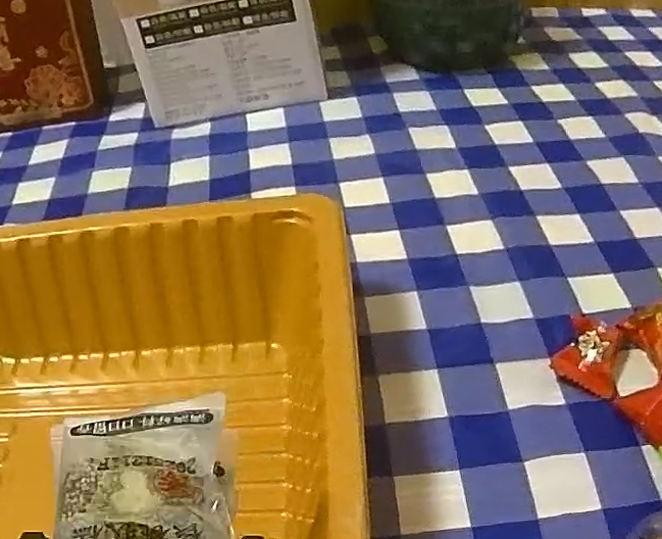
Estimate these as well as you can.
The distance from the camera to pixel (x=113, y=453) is 15.0 cm.
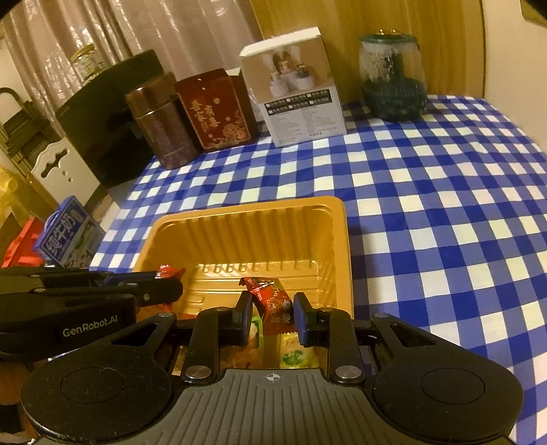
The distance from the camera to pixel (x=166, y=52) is 107.7 cm.
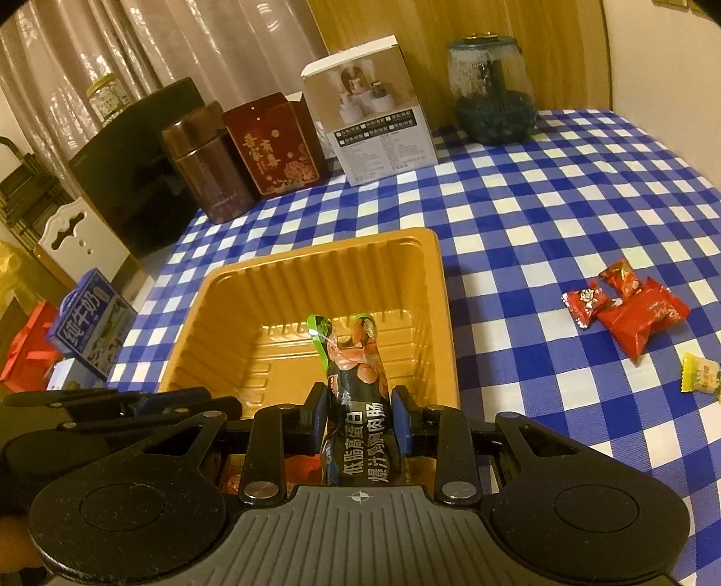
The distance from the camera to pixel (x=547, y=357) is 21.7 cm.
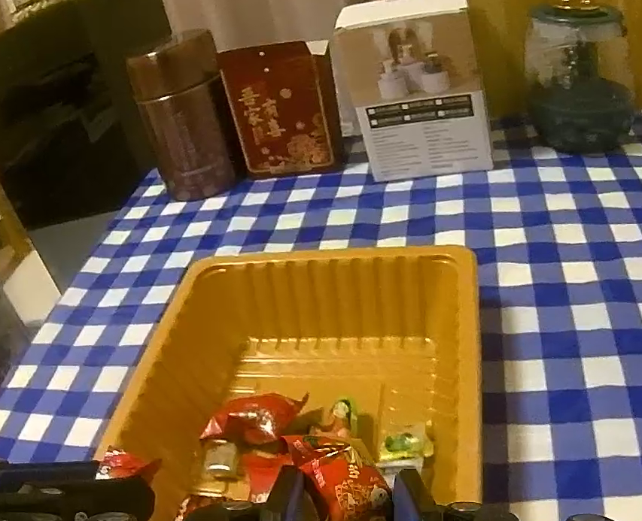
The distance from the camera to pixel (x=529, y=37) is 56.2 cm.
